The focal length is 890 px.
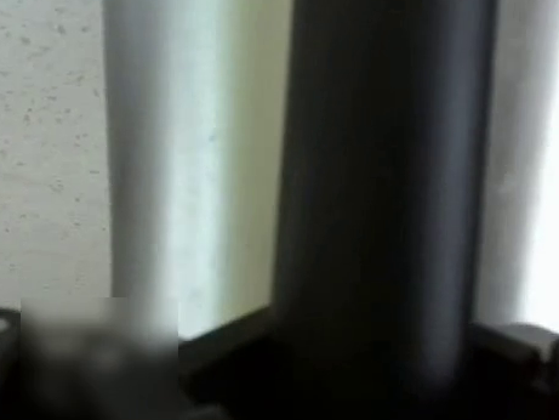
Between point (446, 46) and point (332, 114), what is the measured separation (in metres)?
0.017

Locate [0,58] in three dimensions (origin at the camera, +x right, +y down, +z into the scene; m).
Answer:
(-0.118, -0.064, 0.364)

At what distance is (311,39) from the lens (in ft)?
0.406

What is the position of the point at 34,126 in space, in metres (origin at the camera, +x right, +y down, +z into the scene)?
(-0.114, -0.039, 0.404)

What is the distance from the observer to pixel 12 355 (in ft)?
0.390

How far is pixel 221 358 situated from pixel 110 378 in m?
0.016

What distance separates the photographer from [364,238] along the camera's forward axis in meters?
0.124

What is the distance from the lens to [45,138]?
0.411 meters

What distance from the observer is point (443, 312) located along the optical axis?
0.127 meters

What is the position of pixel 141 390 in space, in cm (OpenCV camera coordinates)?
(-1.8, 2.3, 11.2)

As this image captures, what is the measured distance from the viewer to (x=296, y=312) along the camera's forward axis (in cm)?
12.9

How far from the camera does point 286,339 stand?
0.418 ft

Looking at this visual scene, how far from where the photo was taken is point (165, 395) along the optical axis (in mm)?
111

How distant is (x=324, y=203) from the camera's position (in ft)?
0.413

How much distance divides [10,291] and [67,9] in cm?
25.7
